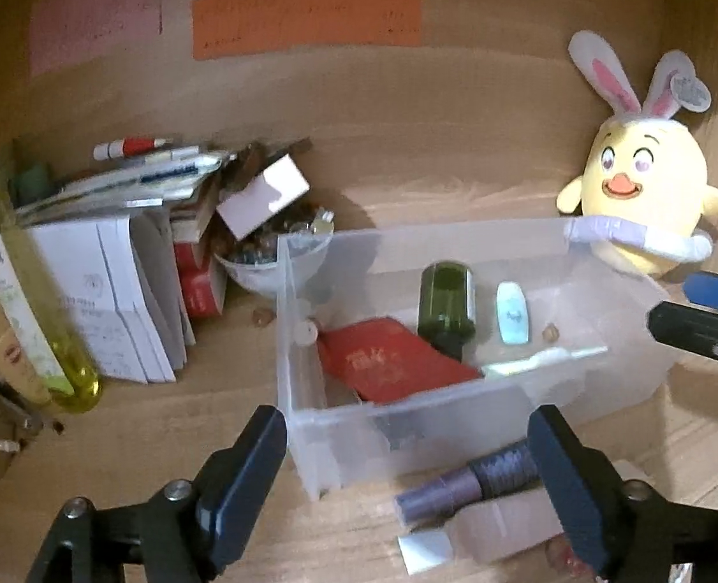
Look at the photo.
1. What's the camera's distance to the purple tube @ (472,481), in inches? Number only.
6.9
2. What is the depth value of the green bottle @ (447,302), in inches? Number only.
10.3
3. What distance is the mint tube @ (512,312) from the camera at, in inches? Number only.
11.4
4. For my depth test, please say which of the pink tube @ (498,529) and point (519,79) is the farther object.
point (519,79)
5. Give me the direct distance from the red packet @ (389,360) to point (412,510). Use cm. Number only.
8.4
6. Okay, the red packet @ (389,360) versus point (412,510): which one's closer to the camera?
point (412,510)
